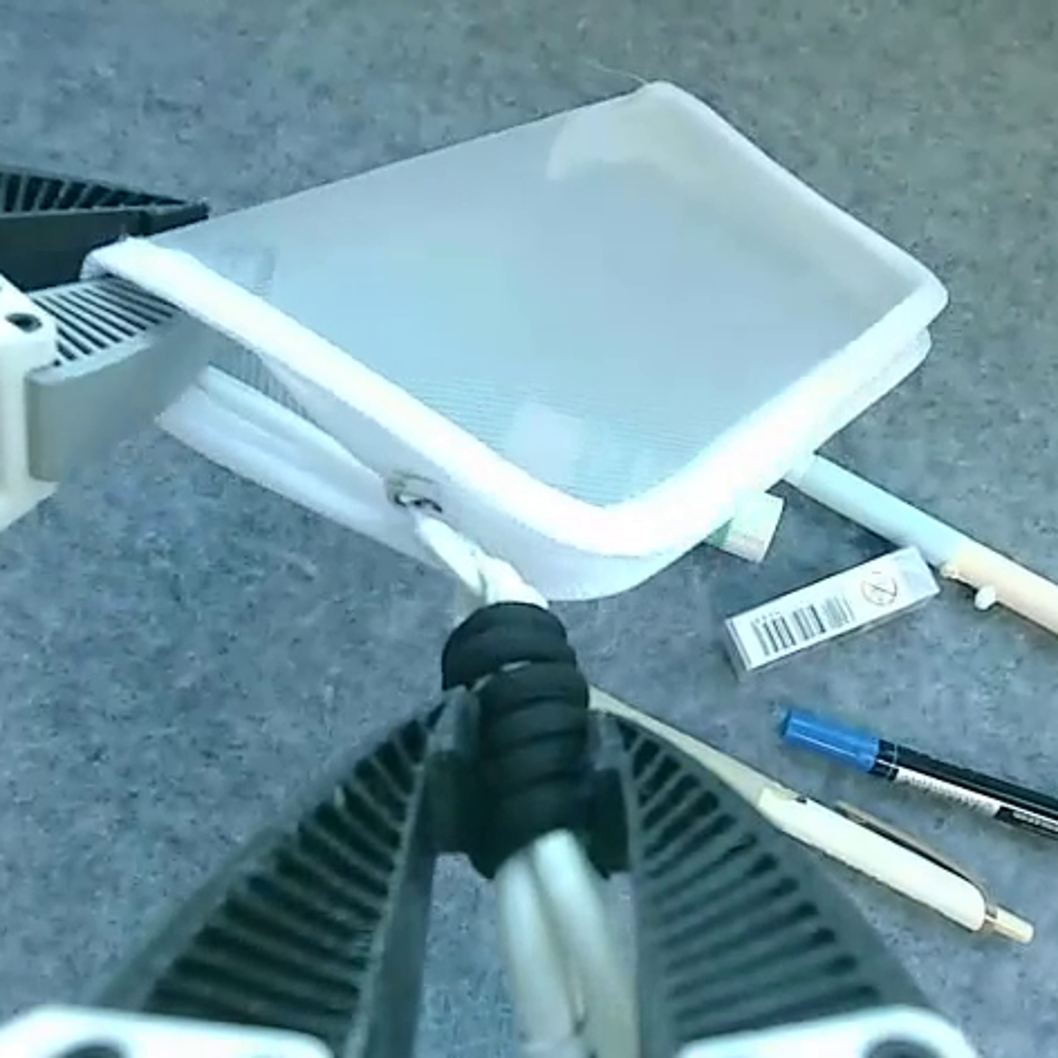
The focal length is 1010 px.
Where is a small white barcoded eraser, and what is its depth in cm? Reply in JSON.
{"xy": [873, 592], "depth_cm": 28.0}
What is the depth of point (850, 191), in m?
0.35
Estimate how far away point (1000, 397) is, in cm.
32.3
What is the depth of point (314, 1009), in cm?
8.0
